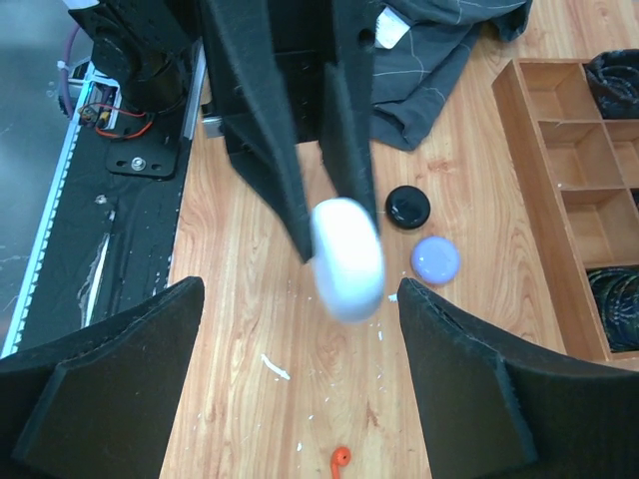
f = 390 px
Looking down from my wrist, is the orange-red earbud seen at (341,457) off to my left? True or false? false
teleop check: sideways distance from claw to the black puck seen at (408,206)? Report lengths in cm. Close to 10.4 centimeters to the right.
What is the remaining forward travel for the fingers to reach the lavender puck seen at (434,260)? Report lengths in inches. 6.1 inches along the approach axis.
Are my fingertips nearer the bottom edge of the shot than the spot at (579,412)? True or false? False.
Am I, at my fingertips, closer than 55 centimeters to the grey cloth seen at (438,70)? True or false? true
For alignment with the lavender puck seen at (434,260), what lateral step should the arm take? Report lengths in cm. Maybe 12.6 centimeters to the right.
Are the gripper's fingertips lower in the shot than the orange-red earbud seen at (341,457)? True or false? False.
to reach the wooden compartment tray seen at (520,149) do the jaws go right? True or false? true
